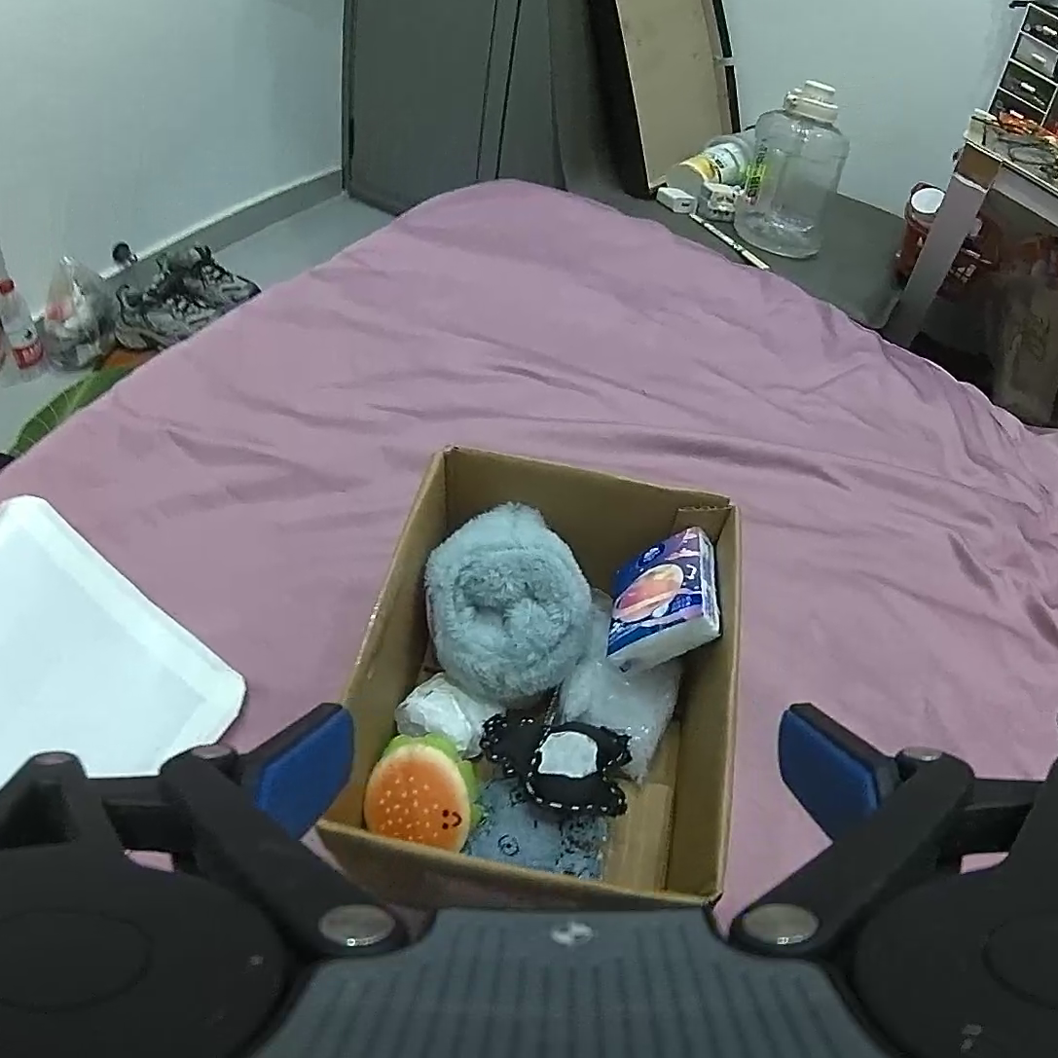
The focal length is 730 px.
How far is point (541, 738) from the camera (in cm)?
31.5
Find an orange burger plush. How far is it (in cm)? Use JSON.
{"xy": [421, 789], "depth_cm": 28.8}
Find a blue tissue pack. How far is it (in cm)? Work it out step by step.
Pixel: (665, 591)
Endpoints: (610, 625), (715, 576)
Size in pixels = √((715 − 610)² + (625 − 576)²) = 116 px
Physical size ≈ 5.3 cm
Distance from the camera = focal length × physical size / size in pixels = 730 × 5.3 / 116 = 33.4 cm
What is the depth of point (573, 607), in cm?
32.6
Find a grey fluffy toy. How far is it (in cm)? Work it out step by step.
Pixel: (508, 596)
Endpoints: (465, 525), (547, 690)
Size in pixels = √((547 − 465)² + (690 − 525)²) = 184 px
Physical size ≈ 8.7 cm
Distance from the camera = focal length × physical size / size in pixels = 730 × 8.7 / 184 = 34.5 cm
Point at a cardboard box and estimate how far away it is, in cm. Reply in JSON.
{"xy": [665, 855], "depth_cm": 31.4}
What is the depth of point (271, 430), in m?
0.481
